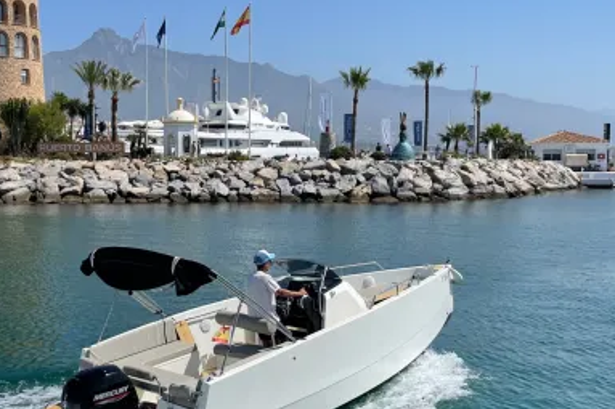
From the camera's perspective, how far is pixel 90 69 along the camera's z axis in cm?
7558

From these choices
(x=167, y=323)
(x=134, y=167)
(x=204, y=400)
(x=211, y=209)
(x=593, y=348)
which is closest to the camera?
(x=204, y=400)

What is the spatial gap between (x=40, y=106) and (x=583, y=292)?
5095 cm

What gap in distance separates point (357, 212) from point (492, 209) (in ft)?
34.7

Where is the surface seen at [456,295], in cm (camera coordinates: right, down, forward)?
(427, 265, 2487)

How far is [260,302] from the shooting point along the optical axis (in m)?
13.1

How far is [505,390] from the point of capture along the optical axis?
15560 millimetres

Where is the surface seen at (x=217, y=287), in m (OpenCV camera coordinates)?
(-2.61, 2.42, 24.31)

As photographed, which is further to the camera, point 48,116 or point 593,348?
point 48,116

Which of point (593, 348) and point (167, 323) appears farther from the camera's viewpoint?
point (593, 348)

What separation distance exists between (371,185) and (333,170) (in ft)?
14.1

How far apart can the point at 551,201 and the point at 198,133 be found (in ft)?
103

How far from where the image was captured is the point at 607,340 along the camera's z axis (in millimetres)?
19925

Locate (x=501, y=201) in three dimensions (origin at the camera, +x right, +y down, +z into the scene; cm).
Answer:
(1493, -21, 6743)

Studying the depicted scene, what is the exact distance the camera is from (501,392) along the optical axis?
50.6 feet

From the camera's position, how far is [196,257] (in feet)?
103

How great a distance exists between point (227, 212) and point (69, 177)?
13.3 metres

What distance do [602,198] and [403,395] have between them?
6714 centimetres

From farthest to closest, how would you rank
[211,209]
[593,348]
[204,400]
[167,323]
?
[211,209] → [593,348] → [167,323] → [204,400]

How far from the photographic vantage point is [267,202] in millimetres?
59951

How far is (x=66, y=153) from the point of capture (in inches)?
2645

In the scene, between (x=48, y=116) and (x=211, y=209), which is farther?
(x=48, y=116)

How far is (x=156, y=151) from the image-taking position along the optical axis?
257 ft
